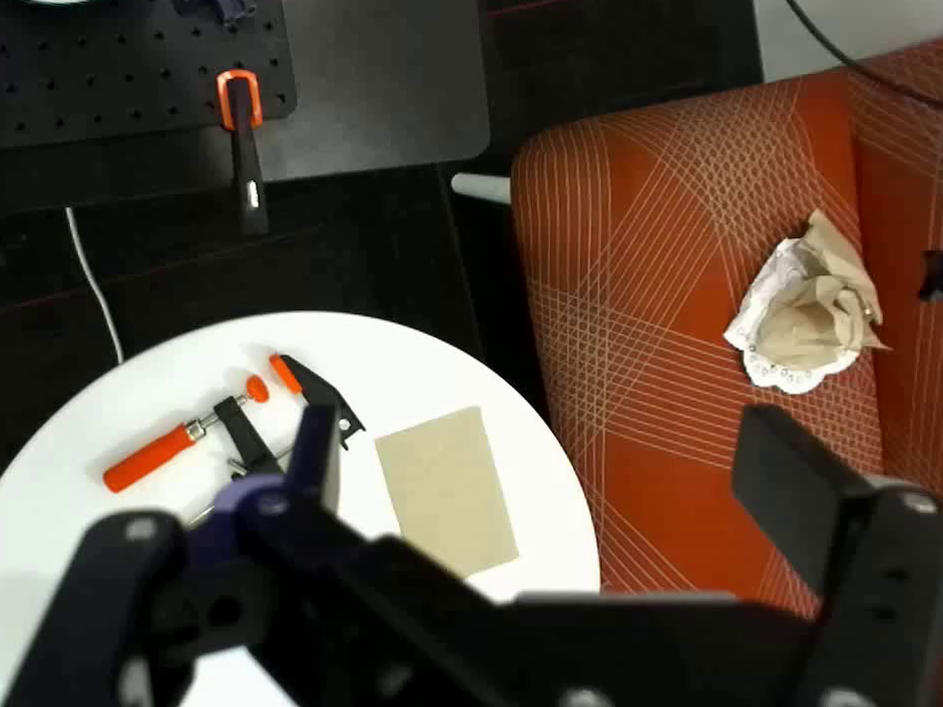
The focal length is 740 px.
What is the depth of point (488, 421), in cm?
70.4
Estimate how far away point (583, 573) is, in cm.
75.7
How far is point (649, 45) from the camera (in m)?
1.454
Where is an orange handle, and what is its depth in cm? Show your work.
Position in the image: (170, 445)
Endpoints: (106, 485), (188, 433)
Size in pixels = sqrt((188 - 106)^2 + (485 - 433)^2) = 97 px
Physical size: about 7.8 cm
Depth = focal length * physical size / size in pixels = 740 * 7.8 / 97 = 59.5 cm
